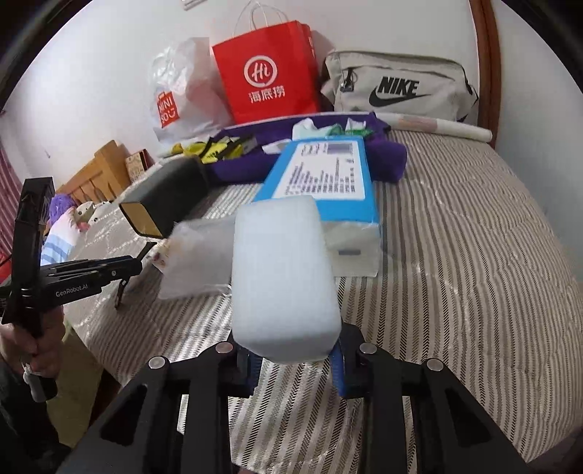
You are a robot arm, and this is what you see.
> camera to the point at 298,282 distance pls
The depth is 75mm.
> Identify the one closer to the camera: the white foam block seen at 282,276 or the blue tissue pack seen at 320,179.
Should be the white foam block.
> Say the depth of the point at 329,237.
It's about 139mm away.
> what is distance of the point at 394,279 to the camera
Around 159mm.
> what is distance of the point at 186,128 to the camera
Approximately 495mm.
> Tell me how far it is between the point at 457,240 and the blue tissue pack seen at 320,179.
Best guess: 139mm.
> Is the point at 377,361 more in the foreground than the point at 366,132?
yep
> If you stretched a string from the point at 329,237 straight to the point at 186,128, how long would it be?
It comes to 573mm.
